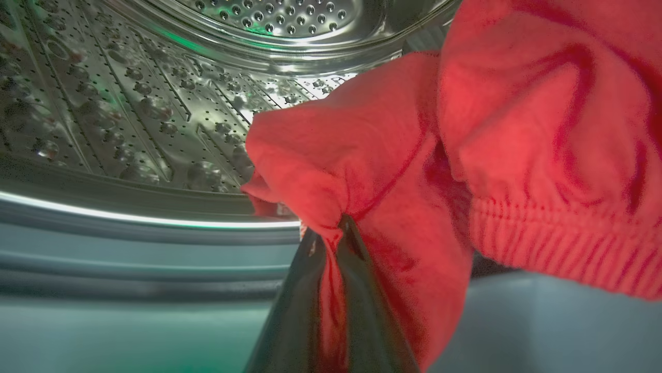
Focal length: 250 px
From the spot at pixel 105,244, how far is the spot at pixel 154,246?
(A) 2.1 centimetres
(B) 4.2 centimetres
(A)

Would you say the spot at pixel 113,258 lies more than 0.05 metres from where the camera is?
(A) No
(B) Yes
(B)

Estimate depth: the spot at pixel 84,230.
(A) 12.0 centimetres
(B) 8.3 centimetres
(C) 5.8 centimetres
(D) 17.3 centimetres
(A)

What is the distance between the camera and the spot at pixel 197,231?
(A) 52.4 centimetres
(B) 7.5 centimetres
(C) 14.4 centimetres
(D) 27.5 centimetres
(C)

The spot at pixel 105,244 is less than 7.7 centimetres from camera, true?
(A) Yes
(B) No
(B)

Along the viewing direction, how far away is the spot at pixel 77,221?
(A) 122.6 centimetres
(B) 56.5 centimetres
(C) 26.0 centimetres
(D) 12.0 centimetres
(D)

